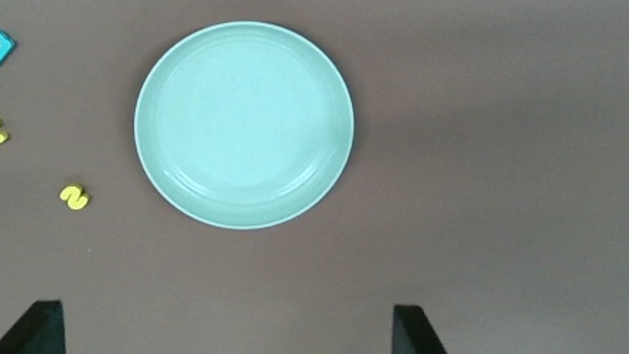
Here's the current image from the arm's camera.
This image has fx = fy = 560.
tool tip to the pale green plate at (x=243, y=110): 14.4 in
